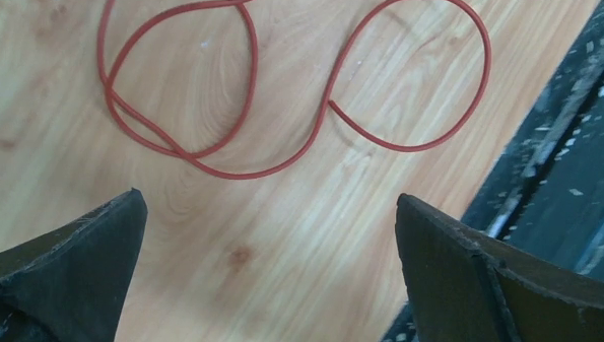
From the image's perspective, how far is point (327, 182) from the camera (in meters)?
0.27

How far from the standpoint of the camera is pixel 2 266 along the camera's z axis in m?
0.08

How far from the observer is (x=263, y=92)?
24.9 centimetres

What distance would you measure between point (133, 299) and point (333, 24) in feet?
0.65

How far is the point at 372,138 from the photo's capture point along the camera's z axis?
270 mm

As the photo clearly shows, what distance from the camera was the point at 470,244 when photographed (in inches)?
4.11

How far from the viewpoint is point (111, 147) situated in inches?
9.14

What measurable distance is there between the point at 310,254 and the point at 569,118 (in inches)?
7.97

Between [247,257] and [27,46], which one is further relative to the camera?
[247,257]

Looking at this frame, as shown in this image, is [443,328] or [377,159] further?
[377,159]

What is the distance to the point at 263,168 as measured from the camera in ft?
0.85

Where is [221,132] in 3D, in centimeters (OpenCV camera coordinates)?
(-4.6, -2.2, 24.7)

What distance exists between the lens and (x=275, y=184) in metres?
0.26

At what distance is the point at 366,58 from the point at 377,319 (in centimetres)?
17.0

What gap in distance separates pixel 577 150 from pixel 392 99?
5.68 inches

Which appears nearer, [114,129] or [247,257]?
[114,129]

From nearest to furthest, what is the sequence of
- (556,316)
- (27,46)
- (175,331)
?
1. (556,316)
2. (27,46)
3. (175,331)

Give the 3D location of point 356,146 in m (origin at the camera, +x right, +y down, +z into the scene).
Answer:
(0.033, -0.015, 0.271)

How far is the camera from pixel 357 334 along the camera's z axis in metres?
0.30

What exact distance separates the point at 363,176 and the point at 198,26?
0.433ft

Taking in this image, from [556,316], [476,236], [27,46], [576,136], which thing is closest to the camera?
[556,316]

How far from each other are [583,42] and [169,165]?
0.28 m

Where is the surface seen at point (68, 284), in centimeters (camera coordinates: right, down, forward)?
(-5.0, 2.4, 9.2)
